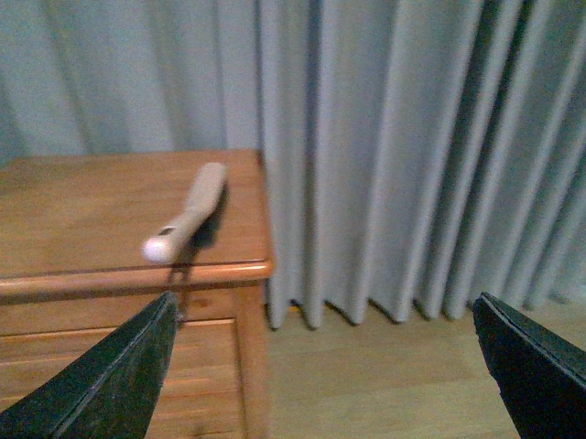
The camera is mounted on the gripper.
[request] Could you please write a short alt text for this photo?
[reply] Pale elongated object on wooden furniture beside curtains
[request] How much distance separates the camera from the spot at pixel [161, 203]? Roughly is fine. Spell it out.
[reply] Fifty-seven centimetres
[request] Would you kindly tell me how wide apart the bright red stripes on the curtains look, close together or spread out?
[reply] The curtains have no bright red stripes; they are plain grey.
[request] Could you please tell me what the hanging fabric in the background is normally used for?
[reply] Blocking light and giving privacy
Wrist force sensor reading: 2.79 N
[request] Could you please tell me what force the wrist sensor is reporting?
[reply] The wrist sensor is reporting a force of 2.79 N.
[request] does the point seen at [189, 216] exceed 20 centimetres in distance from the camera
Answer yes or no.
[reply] Yes
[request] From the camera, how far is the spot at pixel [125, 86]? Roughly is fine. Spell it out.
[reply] Seventy centimetres
